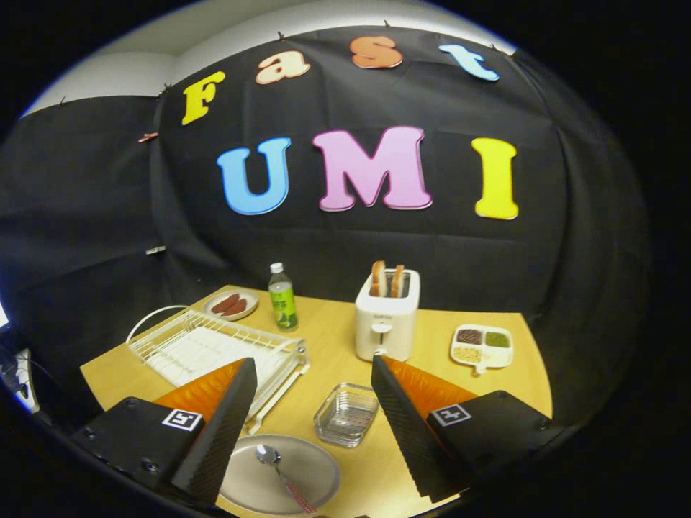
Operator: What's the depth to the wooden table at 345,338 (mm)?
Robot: Roughly 548mm from the viewpoint.
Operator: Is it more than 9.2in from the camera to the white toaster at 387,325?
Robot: yes
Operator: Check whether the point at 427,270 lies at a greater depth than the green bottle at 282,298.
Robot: yes
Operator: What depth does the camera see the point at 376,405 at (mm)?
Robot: Maybe 302mm.
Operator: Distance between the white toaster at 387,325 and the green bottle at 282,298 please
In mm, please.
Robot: Approximately 275mm.
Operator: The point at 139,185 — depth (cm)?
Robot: The point at 139,185 sits about 76.3cm away.
